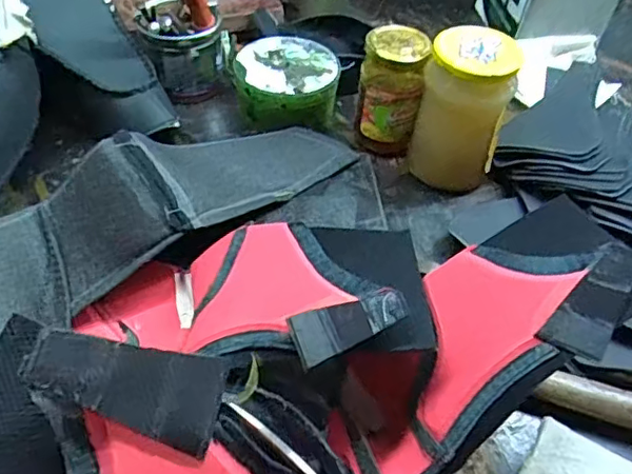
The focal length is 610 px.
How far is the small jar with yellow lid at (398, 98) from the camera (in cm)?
56.9
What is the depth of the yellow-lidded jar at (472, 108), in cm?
54.0
